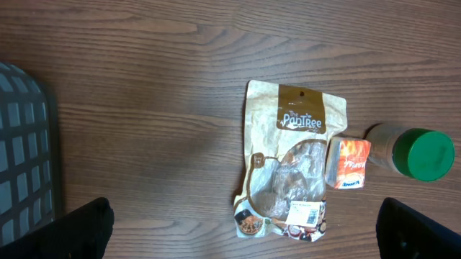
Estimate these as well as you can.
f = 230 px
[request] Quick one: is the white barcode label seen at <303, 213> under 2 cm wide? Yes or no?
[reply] No.
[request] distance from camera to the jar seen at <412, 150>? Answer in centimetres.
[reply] 28.5
